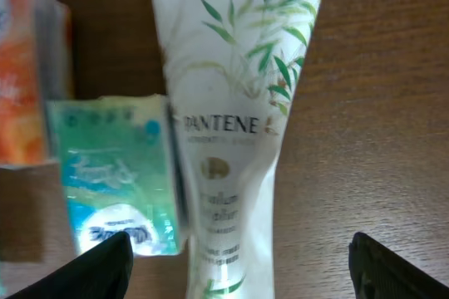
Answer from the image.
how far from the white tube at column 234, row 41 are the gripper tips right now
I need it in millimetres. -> 74
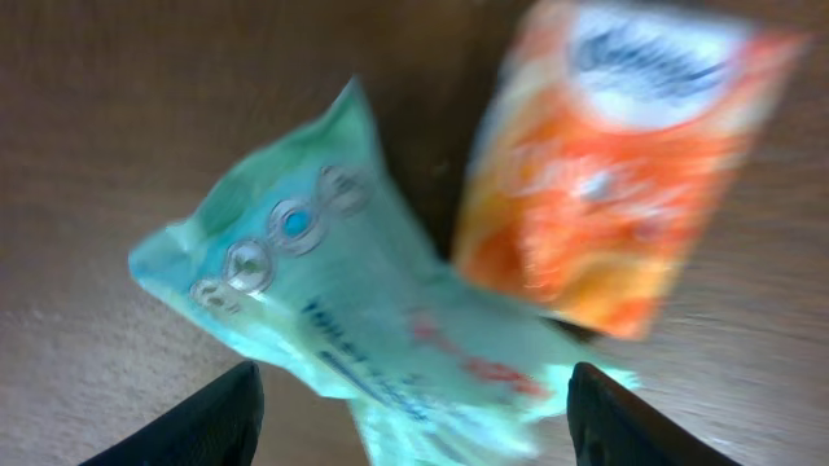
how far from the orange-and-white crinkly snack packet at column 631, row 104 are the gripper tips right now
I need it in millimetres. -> 81
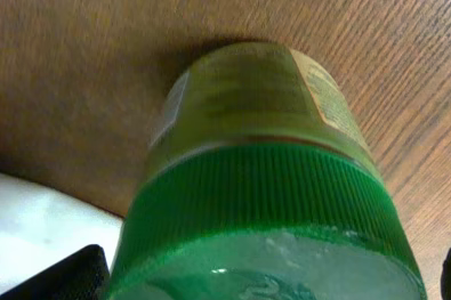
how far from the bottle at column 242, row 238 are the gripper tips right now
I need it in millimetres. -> 36
